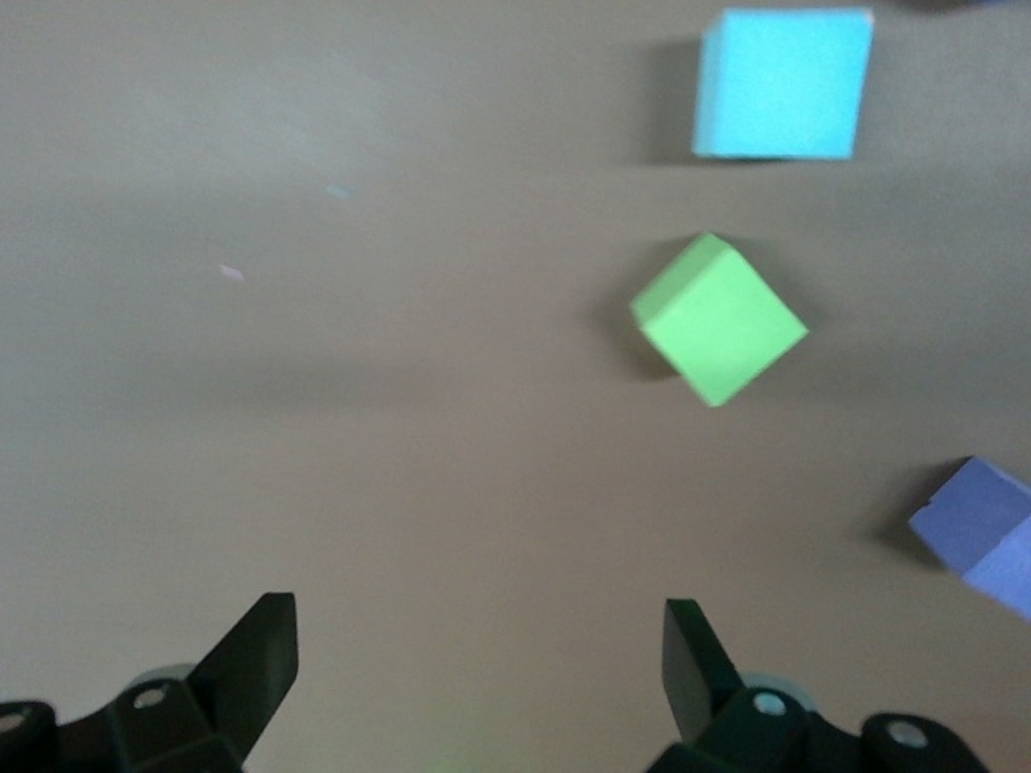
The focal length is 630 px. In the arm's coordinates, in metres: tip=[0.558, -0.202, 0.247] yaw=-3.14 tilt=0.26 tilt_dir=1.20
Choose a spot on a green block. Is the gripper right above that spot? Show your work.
Green block: pixel (706, 313)
Going straight down, the gripper lands at: (539, 366)
Error right in the image ~ 0.089 m
Error up in the image ~ 0.047 m
Image right, in the arm's axes = (cos(yaw), sin(yaw)) = (cos(-3.14), sin(-3.14)) = (-1.000, -0.002)
Image up, in the arm's axes = (-sin(yaw), cos(yaw)) = (0.002, -1.000)
Move = error right * image right + error up * image up = 0.089 * (-1.000, -0.002) + 0.047 * (0.002, -1.000) = (-0.089, -0.047) m
Target = tip + move = (0.558, -0.202) + (-0.089, -0.047) = (0.469, -0.249) m
Length of the move = sqrt((-0.089)**2 + (-0.047)**2) = 0.101 m
Lined up (within 0.02 m)? 0.101 >= 0.02, so no
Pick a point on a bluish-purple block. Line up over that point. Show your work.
Bluish-purple block: pixel (975, 522)
Going straight down, the gripper lands at: (539, 366)
Error right in the image ~ 0.261 m
Error up in the image ~ -0.083 m
Image right, in the arm's axes = (cos(yaw), sin(yaw)) = (cos(-3.14), sin(-3.14)) = (-1.000, -0.002)
Image up, in the arm's axes = (-sin(yaw), cos(yaw)) = (0.002, -1.000)
Move = error right * image right + error up * image up = 0.261 * (-1.000, -0.002) + (-0.083) * (0.002, -1.000) = (-0.261, 0.082) m
Target = tip + move = (0.558, -0.202) + (-0.261, 0.082) = (0.297, -0.120) m
Length of the move = sqrt((-0.261)**2 + 0.082**2) = 0.274 m
Lined up already (within 0.02 m)? 0.274 >= 0.02, so no
